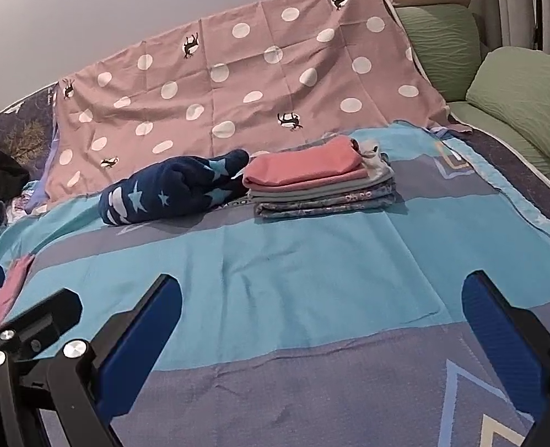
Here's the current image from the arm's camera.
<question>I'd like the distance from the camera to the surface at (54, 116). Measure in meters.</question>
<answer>1.203 meters.</answer>
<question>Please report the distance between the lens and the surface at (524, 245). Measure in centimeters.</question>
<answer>39.1 centimeters.</answer>
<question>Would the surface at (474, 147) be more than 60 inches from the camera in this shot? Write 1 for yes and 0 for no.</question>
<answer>0</answer>
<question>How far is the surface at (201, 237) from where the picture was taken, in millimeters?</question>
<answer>518 millimeters.</answer>
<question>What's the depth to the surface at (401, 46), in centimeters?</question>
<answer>104.0 centimeters.</answer>
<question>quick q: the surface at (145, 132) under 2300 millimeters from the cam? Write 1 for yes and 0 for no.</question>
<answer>1</answer>
